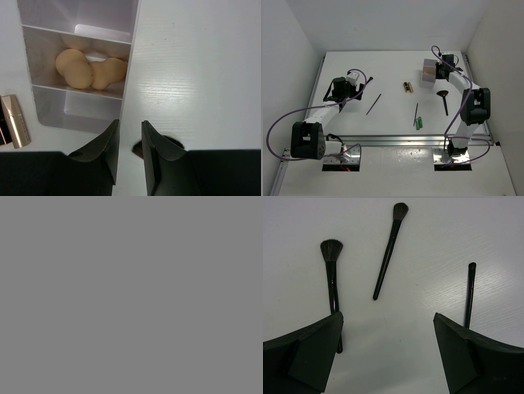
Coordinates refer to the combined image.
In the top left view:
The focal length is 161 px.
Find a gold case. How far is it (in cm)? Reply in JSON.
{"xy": [16, 120], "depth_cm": 23.4}
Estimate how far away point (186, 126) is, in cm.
25.5
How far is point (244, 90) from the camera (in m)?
0.253
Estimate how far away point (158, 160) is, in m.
0.064
